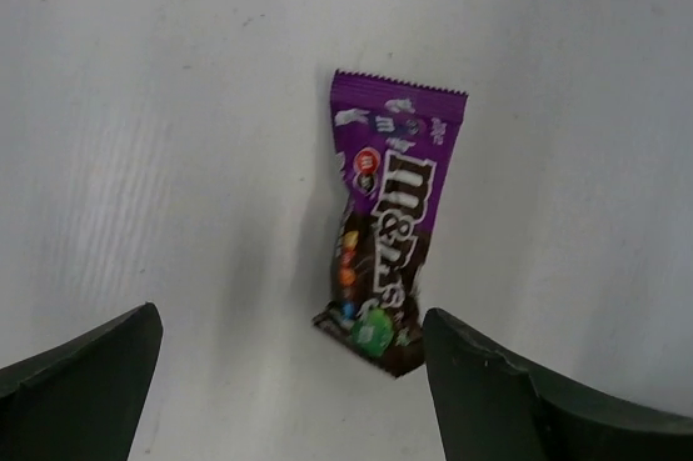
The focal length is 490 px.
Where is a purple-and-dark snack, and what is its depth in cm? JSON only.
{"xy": [394, 128], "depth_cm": 21.3}
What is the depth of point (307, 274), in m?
0.238
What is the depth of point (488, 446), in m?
0.097
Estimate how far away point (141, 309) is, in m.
0.137
